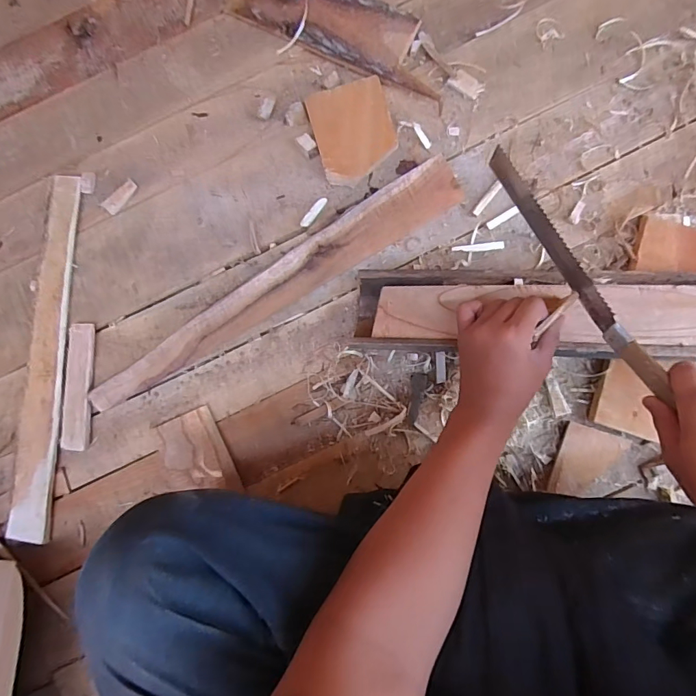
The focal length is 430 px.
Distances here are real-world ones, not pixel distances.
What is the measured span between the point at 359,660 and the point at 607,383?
375mm

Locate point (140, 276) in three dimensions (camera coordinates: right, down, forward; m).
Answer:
(-0.257, -0.088, 0.534)

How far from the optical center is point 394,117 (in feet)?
1.75

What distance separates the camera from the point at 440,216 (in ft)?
1.69

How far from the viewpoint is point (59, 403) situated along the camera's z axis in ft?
1.69

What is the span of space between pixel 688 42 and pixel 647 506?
0.53m

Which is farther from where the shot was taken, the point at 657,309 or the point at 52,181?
the point at 52,181

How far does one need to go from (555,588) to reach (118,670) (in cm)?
30.8

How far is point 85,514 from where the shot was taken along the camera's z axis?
1.724 feet

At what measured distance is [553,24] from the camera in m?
0.52

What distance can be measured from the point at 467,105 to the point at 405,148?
0.297 ft

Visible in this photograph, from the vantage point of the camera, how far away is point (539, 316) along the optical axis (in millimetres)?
378

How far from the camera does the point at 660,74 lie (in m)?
0.51

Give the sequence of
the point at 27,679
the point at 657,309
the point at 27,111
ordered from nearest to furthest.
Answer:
the point at 657,309 < the point at 27,679 < the point at 27,111

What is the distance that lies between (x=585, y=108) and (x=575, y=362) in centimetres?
30.3

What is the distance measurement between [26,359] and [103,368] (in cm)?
9.2

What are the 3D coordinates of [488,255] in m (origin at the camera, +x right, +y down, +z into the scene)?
(0.167, -0.109, 0.512)

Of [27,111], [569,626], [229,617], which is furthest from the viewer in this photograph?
[27,111]

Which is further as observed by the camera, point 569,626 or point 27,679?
point 27,679

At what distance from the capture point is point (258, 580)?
0.29 meters

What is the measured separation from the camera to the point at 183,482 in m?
0.51

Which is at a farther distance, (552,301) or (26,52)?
(26,52)

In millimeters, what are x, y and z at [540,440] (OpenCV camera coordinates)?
(218, 105, 488)
